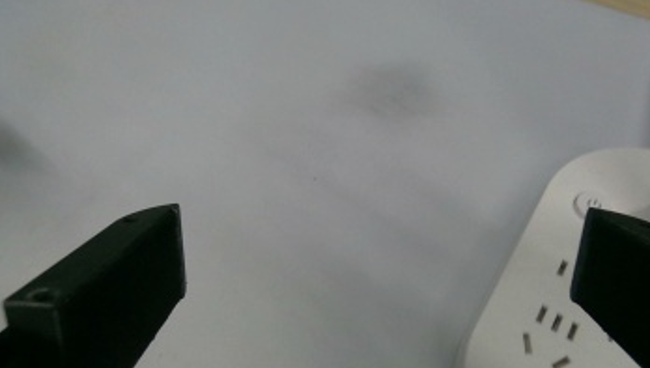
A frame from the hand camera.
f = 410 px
Q: At what distance from the camera does the point at (643,288) appear?
A: Around 0.07 m.
Q: depth from camera for the point at (43,228)
A: Looks like 0.26 m.
Q: what depth is the point at (0,8) at
A: 0.40 m from the camera.
